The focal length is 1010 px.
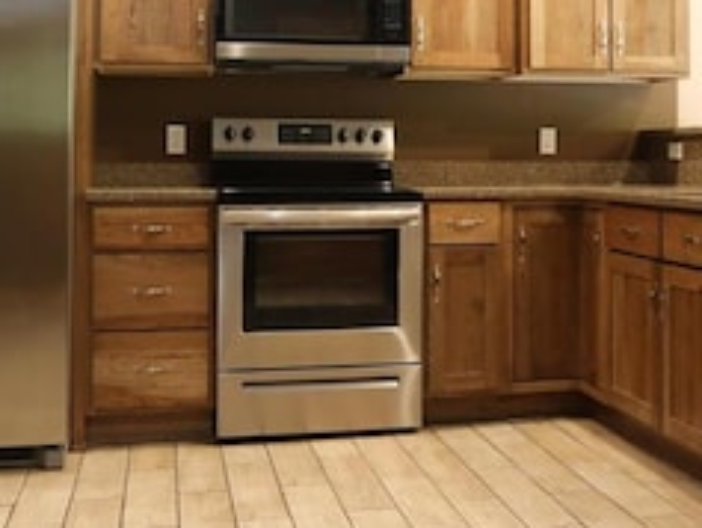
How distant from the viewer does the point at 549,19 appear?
4090 millimetres

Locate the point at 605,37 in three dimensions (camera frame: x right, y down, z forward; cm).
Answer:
(108, -96, 414)

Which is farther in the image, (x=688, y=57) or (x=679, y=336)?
(x=688, y=57)

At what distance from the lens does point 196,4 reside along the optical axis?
12.9ft

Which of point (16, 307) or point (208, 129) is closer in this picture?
point (16, 307)

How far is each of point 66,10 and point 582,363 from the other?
2350 mm

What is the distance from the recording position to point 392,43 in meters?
4.01

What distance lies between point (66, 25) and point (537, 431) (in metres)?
2.28

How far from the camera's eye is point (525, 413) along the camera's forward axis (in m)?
4.22

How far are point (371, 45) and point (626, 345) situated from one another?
152 cm

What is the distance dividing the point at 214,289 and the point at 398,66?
3.71 feet

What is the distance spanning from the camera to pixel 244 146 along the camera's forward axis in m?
4.24

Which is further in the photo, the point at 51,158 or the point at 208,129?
the point at 208,129

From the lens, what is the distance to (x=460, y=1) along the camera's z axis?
13.5ft

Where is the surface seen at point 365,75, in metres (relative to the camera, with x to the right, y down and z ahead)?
(0.07, -0.81, 4.31)

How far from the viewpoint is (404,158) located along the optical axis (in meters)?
4.47

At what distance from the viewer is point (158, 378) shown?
153 inches

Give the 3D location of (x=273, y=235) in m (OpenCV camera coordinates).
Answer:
(-0.28, -0.12, 3.86)

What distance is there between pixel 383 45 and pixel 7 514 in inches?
82.6

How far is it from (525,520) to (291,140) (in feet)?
6.35

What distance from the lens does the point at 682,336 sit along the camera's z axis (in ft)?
10.5
